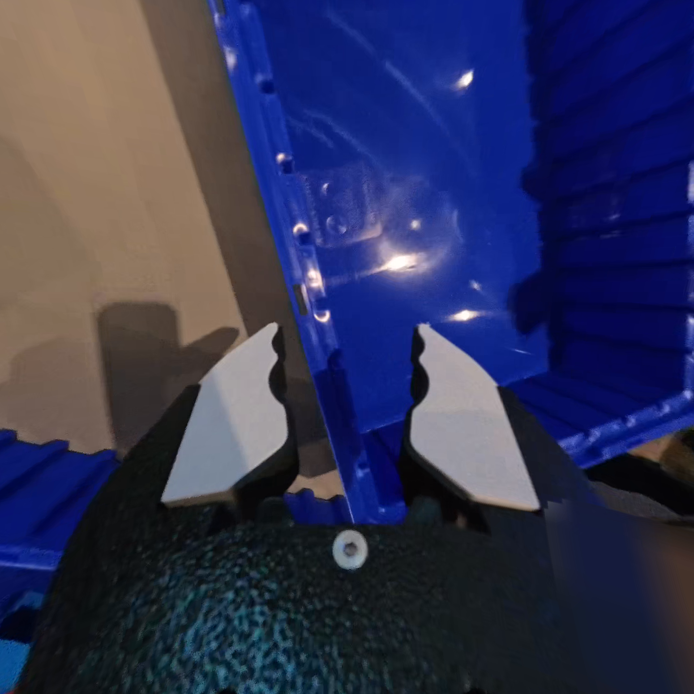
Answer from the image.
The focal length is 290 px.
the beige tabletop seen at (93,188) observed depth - 19.4 centimeters
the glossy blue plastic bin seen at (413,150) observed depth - 22.8 centimeters
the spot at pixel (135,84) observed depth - 18.9 centimeters
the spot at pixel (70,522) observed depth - 15.8 centimeters
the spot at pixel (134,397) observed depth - 22.2 centimeters
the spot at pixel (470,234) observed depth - 25.1 centimeters
